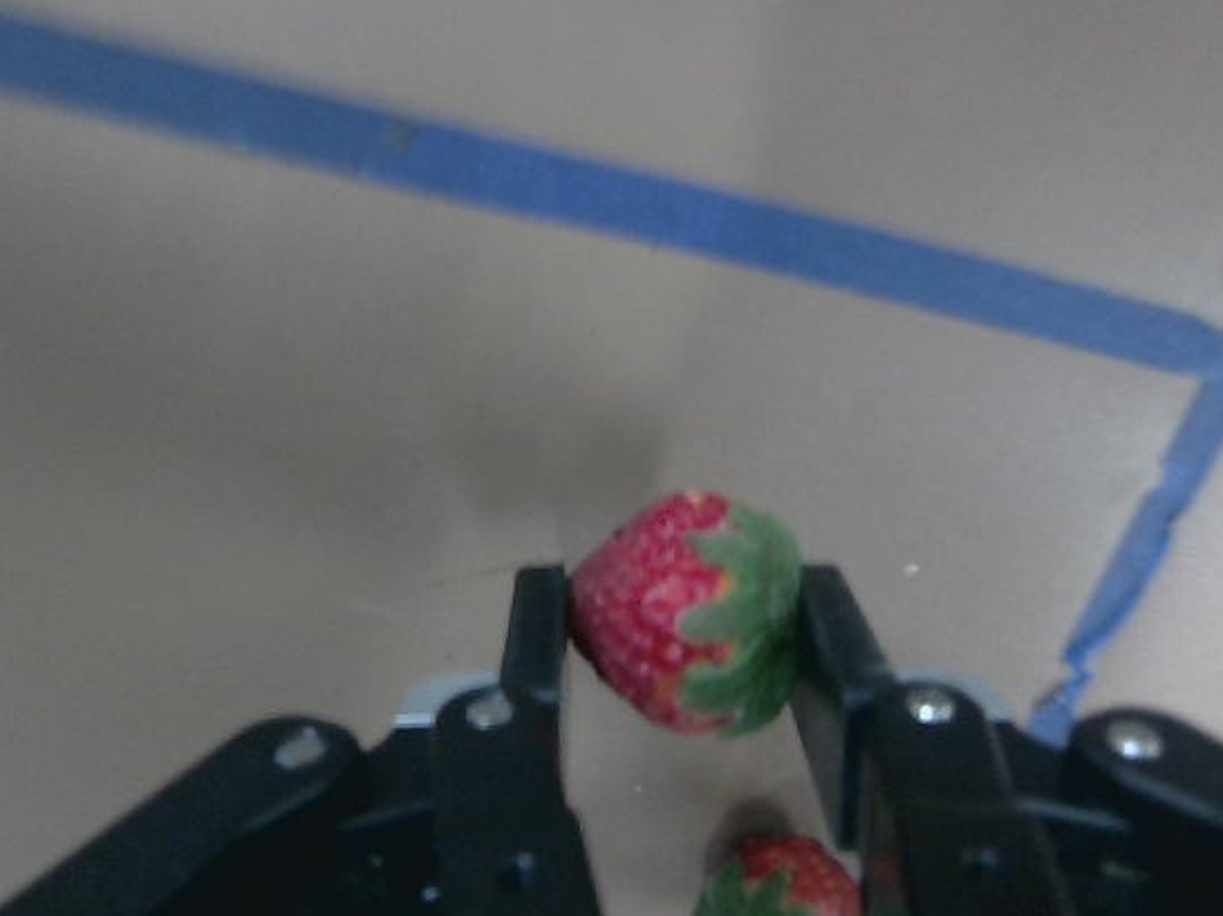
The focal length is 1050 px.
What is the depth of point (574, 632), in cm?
14.3
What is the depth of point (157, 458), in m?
0.143
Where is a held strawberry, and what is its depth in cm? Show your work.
Pixel: (686, 610)
Opposite edges: (678, 731), (690, 494)
Size in pixels = sqrt((690 - 678)^2 + (731 - 494)^2) = 237 px
True size: about 3.1 cm
Distance = focal length * true size / size in pixels = 1050 * 3.1 / 237 = 13.7 cm
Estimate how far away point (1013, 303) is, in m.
0.149
